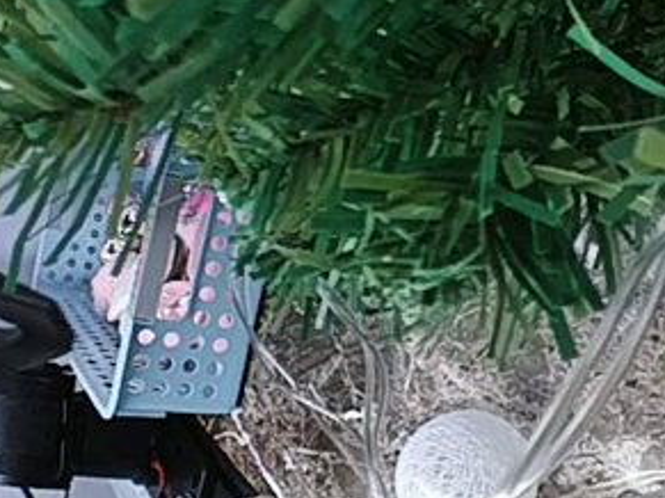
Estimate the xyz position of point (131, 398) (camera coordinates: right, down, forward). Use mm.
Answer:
(-113, 85, 427)

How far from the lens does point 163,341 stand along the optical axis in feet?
1.408

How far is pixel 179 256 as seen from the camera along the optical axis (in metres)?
0.422

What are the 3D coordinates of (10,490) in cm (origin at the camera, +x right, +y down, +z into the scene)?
(-32.7, 25.1, 73.3)

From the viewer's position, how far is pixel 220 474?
481 millimetres

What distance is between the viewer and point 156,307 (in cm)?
41.9

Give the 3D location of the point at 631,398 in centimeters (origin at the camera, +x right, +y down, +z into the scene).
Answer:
(9.8, 5.1, 24.4)

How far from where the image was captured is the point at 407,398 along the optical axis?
340mm

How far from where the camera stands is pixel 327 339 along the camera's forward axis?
0.402 m

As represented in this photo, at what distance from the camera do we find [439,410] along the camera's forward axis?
32.2 cm

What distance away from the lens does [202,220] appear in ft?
1.404

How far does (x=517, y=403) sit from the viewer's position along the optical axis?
0.942 ft
